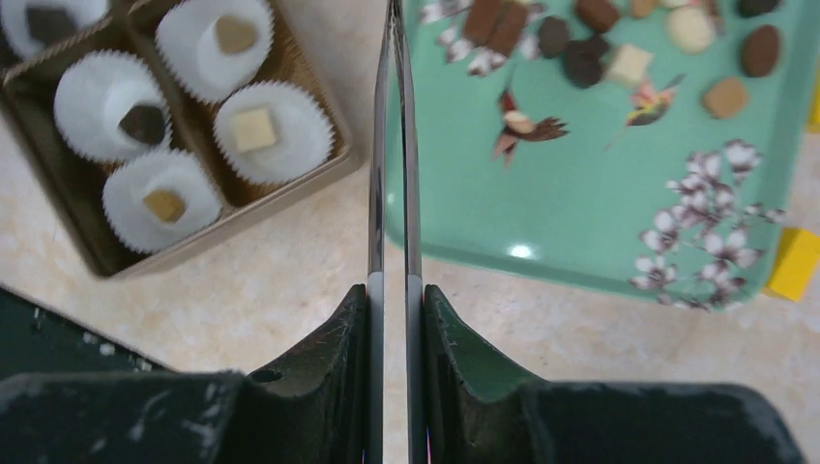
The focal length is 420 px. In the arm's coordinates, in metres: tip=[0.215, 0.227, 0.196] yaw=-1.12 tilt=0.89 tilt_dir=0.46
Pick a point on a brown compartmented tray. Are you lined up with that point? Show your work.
Brown compartmented tray: at (73, 176)
Spot straight below the gripper: (406, 265)
Offset right in the image ≈ -0.239 m
Offset up in the image ≈ 0.064 m
Image right, in the arm's axes = (cos(yaw), sin(yaw)) = (cos(-1.12), sin(-1.12)) = (0.436, -0.900)
Image up, in the arm's axes = (-sin(yaw), cos(yaw)) = (0.900, 0.436)
Move = offset right * image right + offset up * image up = -0.239 * (0.436, -0.900) + 0.064 * (0.900, 0.436) = (-0.047, 0.243) m
Target = tip + move = (0.215, 0.227) + (-0.047, 0.243) = (0.168, 0.470) m
Distance to move = sqrt((-0.047)^2 + 0.243^2) = 0.248 m
Lined up (within 0.02 m)? 0.248 >= 0.02, so no
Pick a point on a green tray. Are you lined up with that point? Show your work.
Green tray: at (573, 217)
Spot straight below the gripper: (406, 265)
Offset right in the image ≈ 0.131 m
Offset up in the image ≈ 0.038 m
Image right, in the arm's axes = (cos(yaw), sin(yaw)) = (cos(-1.12), sin(-1.12)) = (0.436, -0.900)
Image up, in the arm's axes = (-sin(yaw), cos(yaw)) = (0.900, 0.436)
Move = offset right * image right + offset up * image up = 0.131 * (0.436, -0.900) + 0.038 * (0.900, 0.436) = (0.091, -0.101) m
Target = tip + move = (0.215, 0.227) + (0.091, -0.101) = (0.306, 0.126) m
Distance to move = sqrt(0.091^2 + (-0.101)^2) = 0.136 m
Lined up (within 0.02 m)? 0.136 >= 0.02, so no
